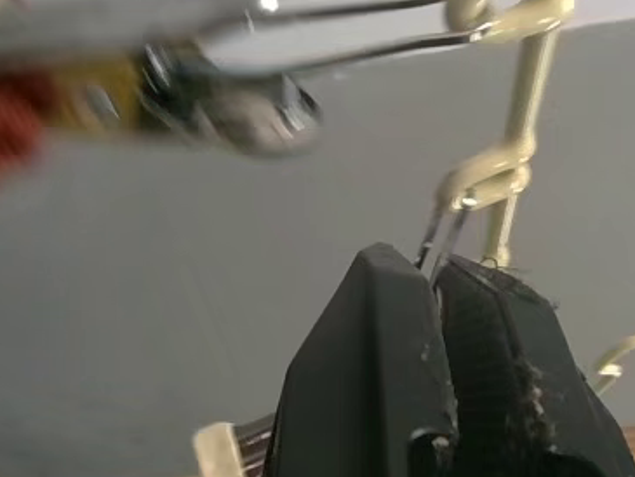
- The point at (414,413) — depth in meters? Format: JSON
- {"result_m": 0.064}
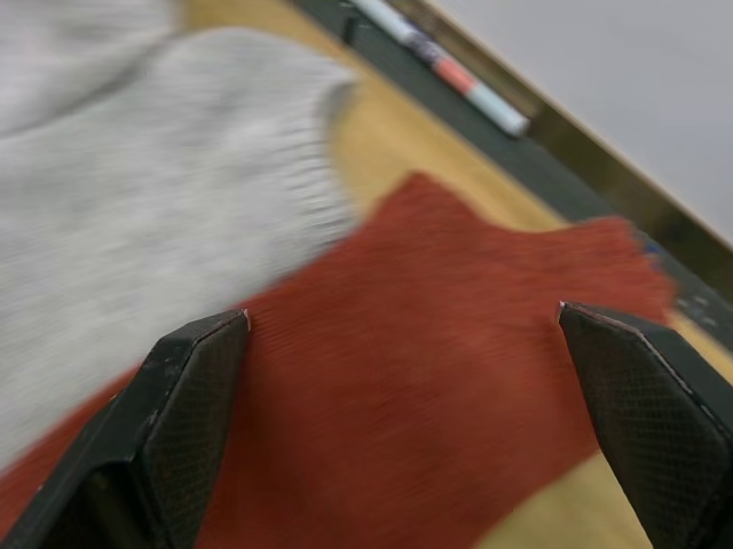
- The point at (30,313) — depth in meters? Format: JSON
- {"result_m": 0.103}
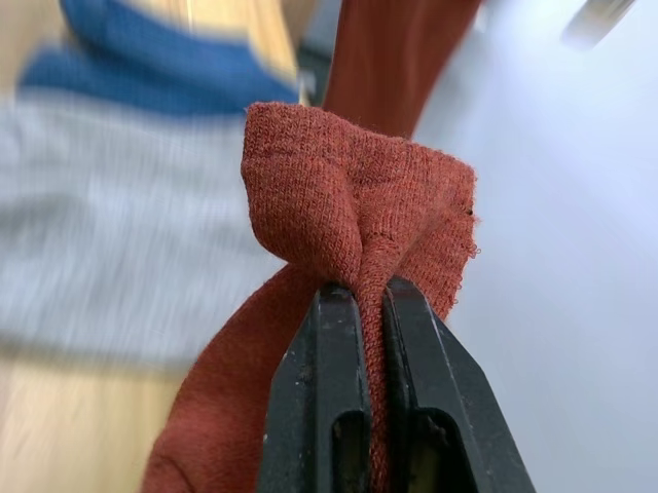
- The point at (231,27) — depth in meters? Format: JSON
- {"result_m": 0.366}
